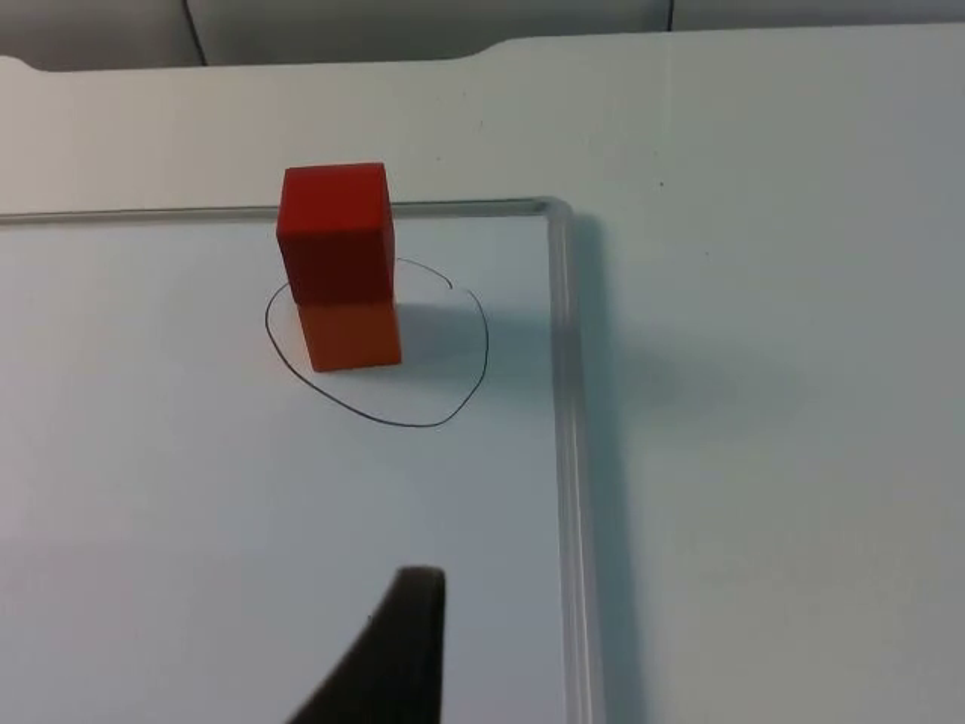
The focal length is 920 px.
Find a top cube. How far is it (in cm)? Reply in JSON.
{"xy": [336, 234], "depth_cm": 43.0}
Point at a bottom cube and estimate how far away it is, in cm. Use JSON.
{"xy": [347, 335], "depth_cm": 48.2}
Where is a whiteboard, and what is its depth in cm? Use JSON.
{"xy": [208, 524], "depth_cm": 44.3}
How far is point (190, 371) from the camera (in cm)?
51.0
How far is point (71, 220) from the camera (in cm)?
61.0
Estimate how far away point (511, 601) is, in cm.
40.7
